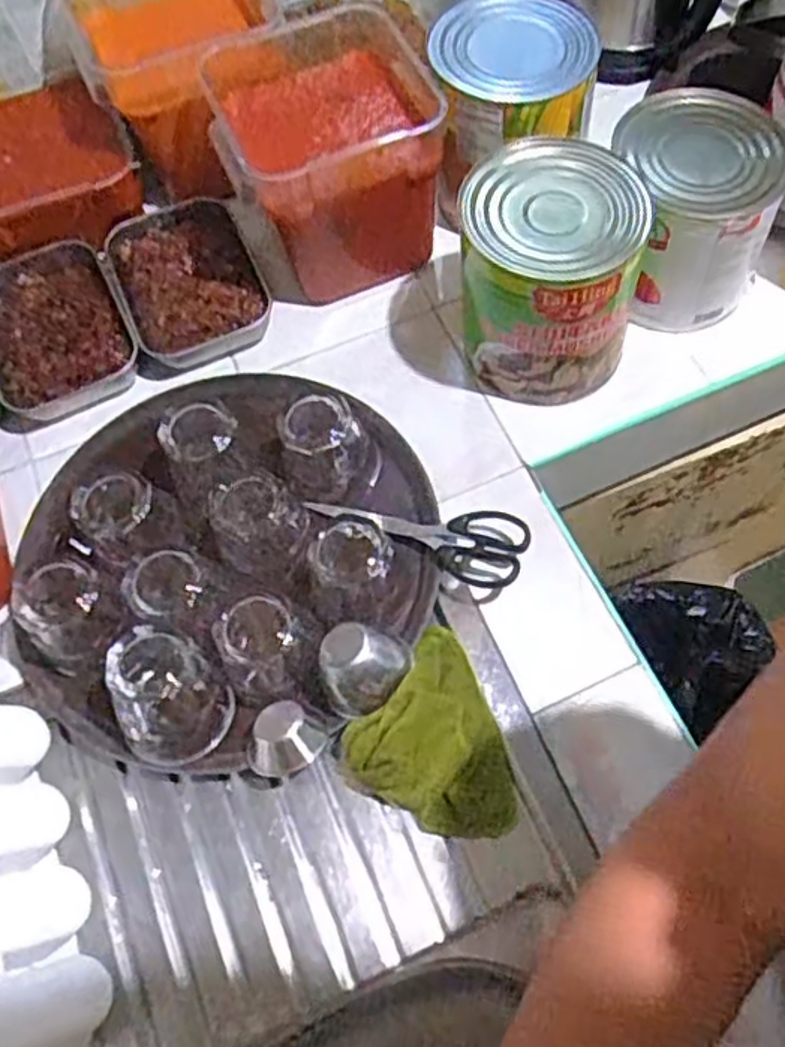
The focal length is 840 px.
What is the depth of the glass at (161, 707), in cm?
62.2
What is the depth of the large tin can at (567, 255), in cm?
73.9
